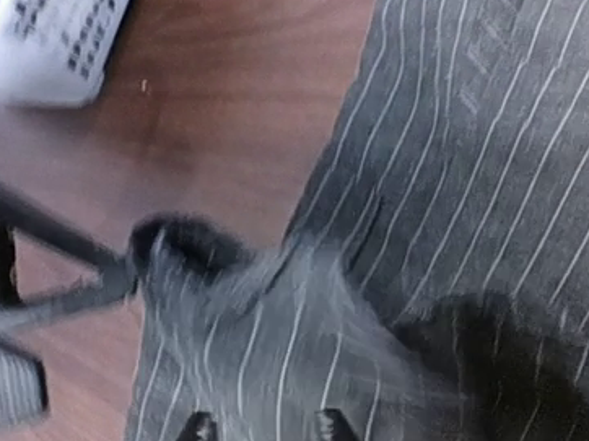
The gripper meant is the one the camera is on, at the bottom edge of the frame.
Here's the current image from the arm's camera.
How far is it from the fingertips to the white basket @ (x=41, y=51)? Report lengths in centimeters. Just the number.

28.7

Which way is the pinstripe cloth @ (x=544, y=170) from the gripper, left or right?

right

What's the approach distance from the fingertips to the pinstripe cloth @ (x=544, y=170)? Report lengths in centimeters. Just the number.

7.8

